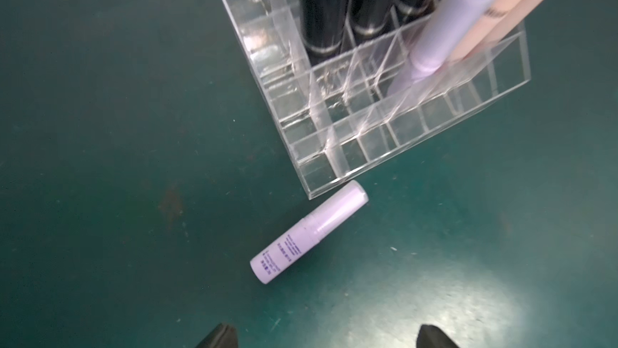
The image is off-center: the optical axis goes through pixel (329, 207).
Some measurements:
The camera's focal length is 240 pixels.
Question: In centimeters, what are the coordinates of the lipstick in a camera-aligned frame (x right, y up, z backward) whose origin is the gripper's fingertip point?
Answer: (-1.2, 3.0, -5.0)

